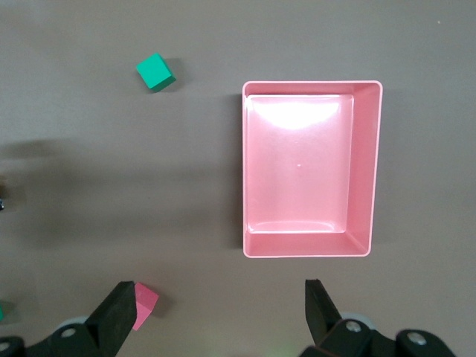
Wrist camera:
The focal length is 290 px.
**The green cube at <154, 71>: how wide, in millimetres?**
50 millimetres

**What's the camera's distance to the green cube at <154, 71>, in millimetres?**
531 millimetres

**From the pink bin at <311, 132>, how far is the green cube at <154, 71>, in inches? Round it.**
13 inches

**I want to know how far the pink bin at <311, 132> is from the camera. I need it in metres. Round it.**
0.60 metres

